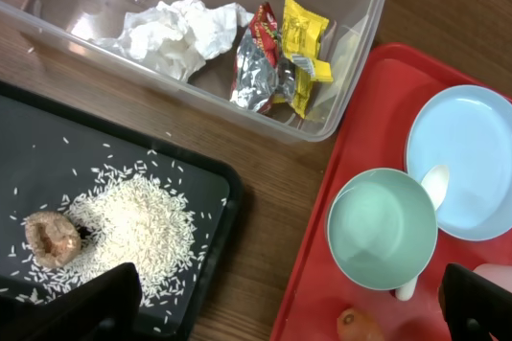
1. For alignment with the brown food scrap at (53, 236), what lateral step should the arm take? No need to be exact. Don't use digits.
Left by eight inches.
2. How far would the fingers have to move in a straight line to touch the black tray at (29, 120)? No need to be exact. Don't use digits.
Thirteen inches.
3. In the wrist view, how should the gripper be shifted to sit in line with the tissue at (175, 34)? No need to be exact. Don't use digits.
Left by four inches, up by two inches.
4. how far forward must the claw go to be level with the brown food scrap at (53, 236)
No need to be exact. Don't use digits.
Five inches.
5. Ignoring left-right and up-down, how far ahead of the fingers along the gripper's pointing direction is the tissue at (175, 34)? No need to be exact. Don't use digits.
Nine inches.
